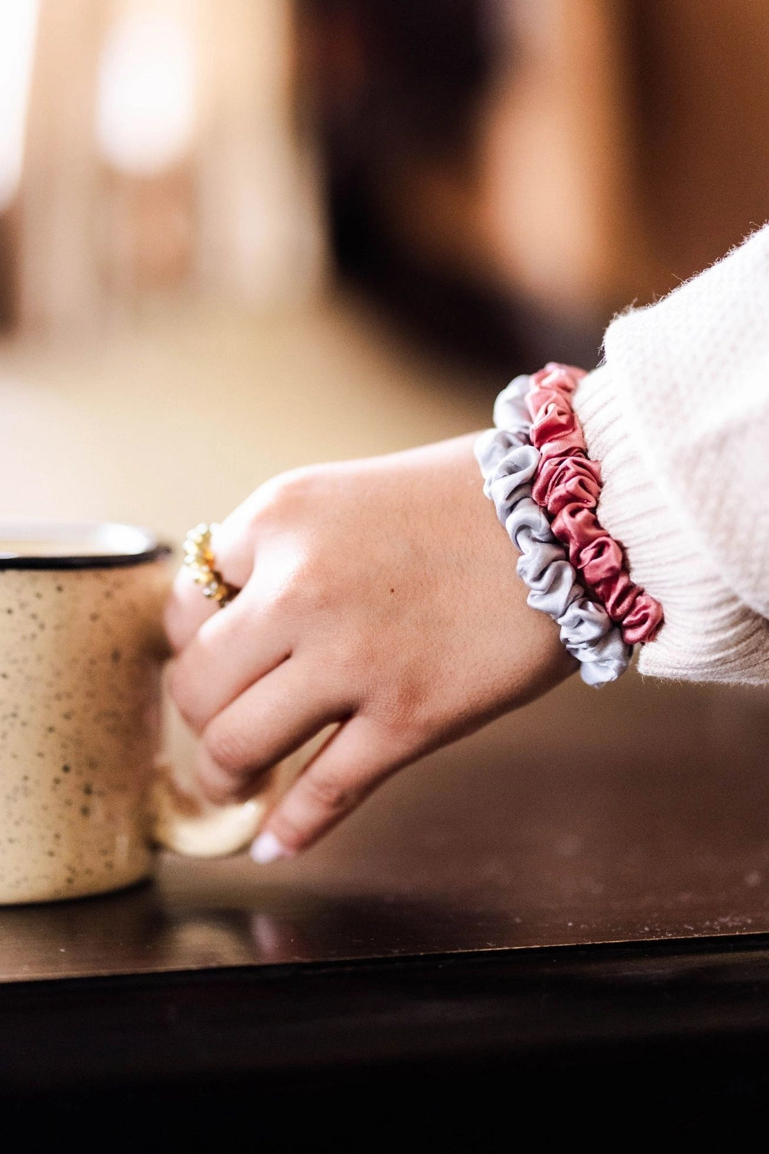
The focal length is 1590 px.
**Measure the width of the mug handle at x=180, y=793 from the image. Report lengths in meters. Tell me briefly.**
Close to 0.032 meters.

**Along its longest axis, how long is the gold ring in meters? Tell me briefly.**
0.020 meters.

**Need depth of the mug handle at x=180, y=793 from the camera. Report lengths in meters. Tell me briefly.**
That's 0.390 meters.

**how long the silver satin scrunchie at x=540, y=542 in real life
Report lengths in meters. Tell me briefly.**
It comes to about 0.066 meters.

